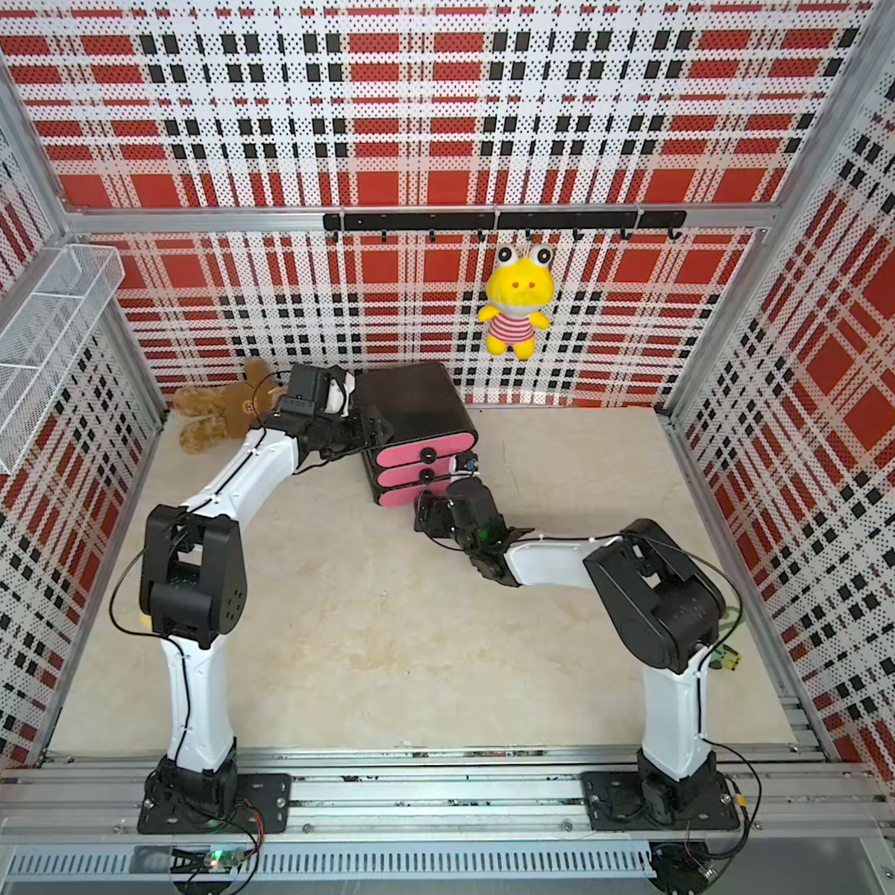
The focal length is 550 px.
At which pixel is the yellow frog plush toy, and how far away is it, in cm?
(518, 284), 93.7 cm
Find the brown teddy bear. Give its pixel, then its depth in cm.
(215, 415), 114.8 cm
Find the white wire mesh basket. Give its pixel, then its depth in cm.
(36, 345), 80.3 cm
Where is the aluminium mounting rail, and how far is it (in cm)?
(440, 796), 76.4 cm
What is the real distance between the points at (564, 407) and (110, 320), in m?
0.981
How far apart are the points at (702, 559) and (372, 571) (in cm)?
57.5
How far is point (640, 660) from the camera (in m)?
0.556
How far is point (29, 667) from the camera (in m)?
0.840
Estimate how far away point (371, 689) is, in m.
0.859
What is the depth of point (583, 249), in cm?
99.3
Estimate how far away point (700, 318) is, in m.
1.096
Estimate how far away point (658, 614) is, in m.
0.529
